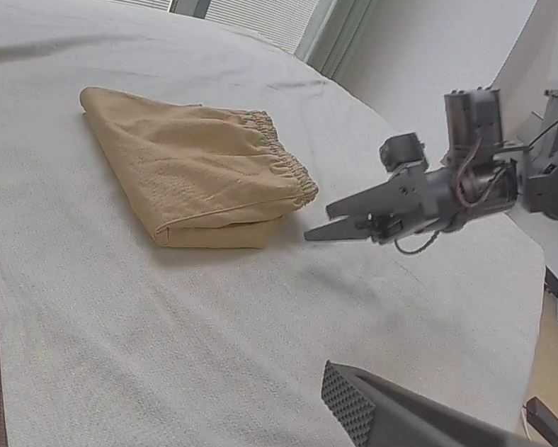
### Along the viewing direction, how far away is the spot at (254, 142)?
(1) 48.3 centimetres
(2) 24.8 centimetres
1

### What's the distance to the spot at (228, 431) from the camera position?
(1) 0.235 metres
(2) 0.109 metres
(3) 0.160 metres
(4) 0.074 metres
1

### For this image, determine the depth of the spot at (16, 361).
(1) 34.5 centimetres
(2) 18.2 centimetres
2

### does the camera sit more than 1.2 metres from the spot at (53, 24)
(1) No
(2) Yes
1

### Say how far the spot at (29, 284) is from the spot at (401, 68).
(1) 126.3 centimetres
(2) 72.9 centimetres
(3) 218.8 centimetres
3

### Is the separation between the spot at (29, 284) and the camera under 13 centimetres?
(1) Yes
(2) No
2

